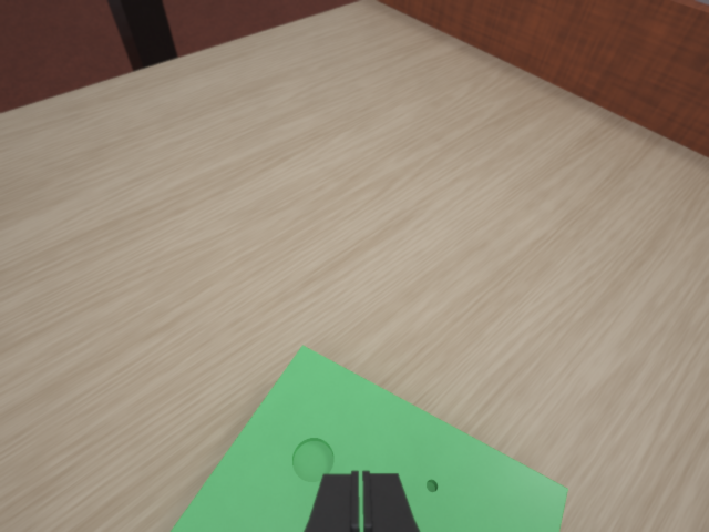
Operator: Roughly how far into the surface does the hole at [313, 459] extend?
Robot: About 0.2 inches.
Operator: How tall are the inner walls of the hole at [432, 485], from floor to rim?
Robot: About 0.2 inches.
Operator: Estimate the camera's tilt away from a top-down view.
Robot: About 38 deg.
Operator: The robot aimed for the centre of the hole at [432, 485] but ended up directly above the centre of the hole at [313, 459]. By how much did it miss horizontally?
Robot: About 2.1 inches.
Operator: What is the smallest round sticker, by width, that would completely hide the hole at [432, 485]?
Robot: About 0.2 inches.
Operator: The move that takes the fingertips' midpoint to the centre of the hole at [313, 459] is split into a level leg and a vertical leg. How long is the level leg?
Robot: About 1.4 inches.
